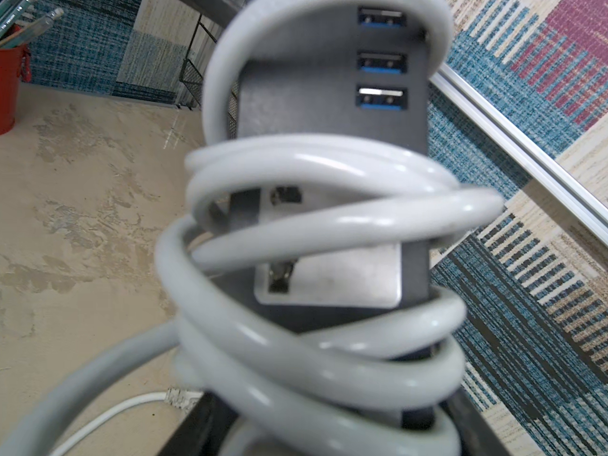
the surface at (116,32) z distance from camera:
605 millimetres
Euclidean distance the surface at (240,96) to the surface at (388,89):
39 millimetres
the surface at (177,84) farther than the surface at (240,96) by:
679 millimetres
estimated depth of the surface at (388,89):
81 millimetres
